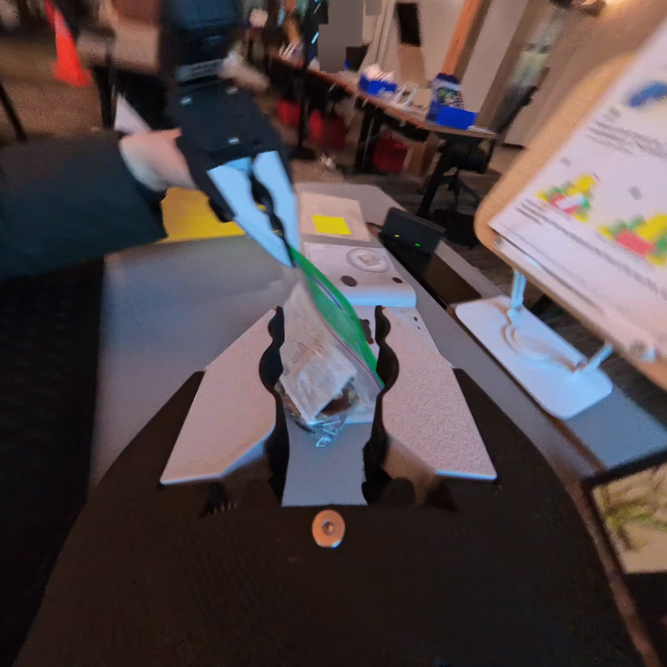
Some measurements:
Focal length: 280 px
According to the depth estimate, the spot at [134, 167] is 28.1 cm from the camera.
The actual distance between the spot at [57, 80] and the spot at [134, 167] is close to 521.9 cm.
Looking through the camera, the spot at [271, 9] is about 464.8 cm away.
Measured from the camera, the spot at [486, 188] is 366.6 cm away.
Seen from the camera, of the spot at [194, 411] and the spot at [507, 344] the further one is the spot at [507, 344].
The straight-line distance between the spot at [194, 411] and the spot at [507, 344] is 49.9 cm.
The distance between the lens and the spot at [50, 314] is 31.2 cm.
